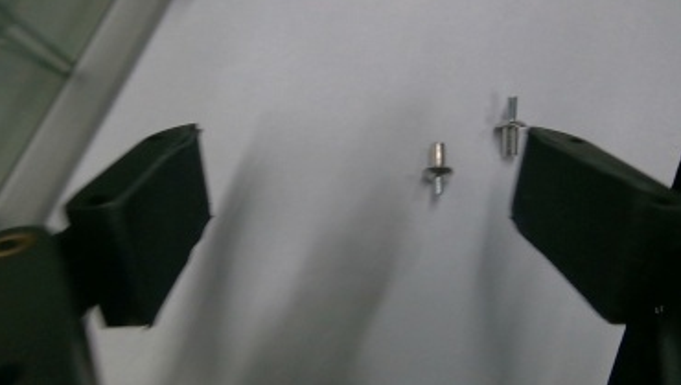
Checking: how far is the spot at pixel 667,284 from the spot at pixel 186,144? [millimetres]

They're about 95 millimetres apart.

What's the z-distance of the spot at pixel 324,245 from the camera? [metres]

0.122 metres.

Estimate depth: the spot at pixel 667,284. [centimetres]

Roughly 6.7 centimetres.

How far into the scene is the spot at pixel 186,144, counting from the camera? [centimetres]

About 8.8 centimetres.

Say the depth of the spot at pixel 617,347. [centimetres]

I'd estimate 12.8 centimetres.

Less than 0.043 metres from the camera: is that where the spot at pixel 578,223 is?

no

